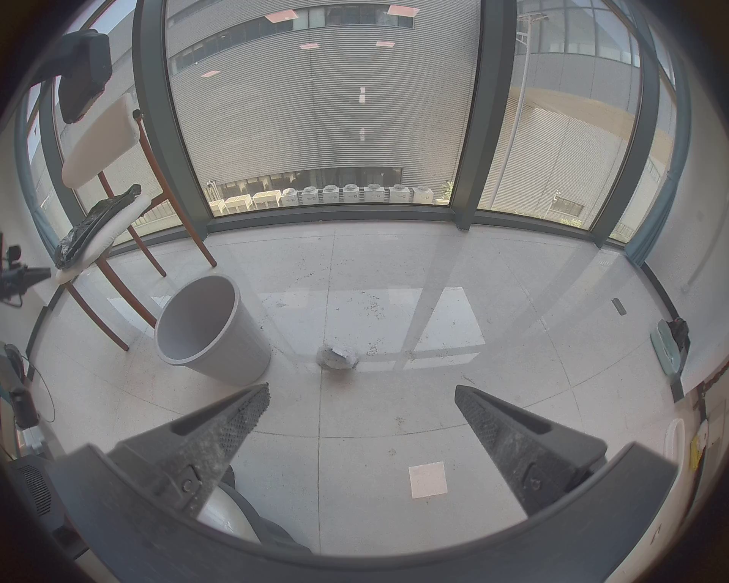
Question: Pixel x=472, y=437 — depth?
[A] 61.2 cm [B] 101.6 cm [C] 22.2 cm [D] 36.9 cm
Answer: [D]

